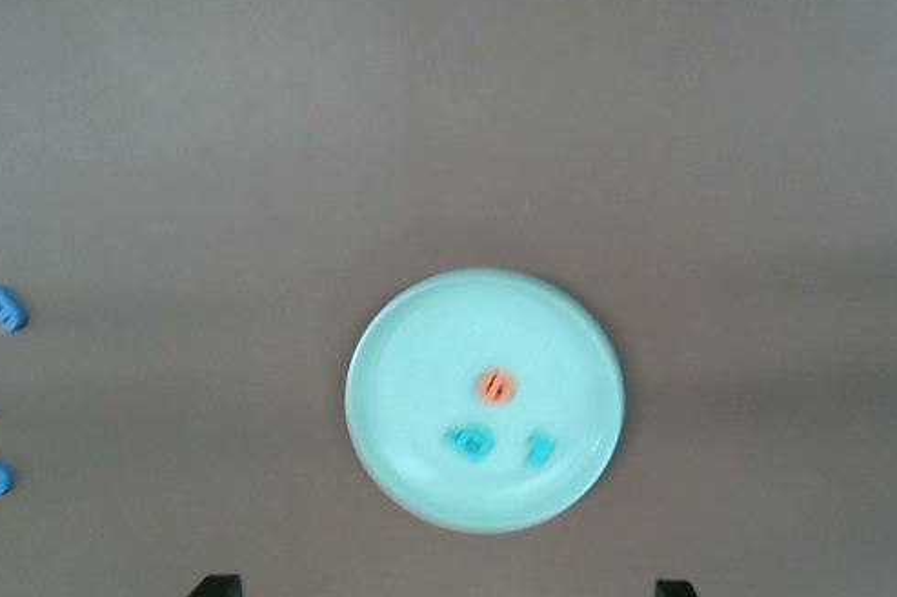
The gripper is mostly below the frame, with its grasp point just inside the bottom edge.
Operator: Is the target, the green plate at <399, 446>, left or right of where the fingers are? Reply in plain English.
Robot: The lateral correction needed for the green plate at <399, 446> is to the left.
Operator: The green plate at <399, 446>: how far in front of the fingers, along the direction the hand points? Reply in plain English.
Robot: Projected onto the approach axis, the distance from the fingertips to the green plate at <399, 446> comes to 36.8 cm.
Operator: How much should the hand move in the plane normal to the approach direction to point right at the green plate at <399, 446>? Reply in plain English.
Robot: To line the gripper up with the green plate at <399, 446> in its own frame, it should move 6.3 cm left and 6.5 cm down.
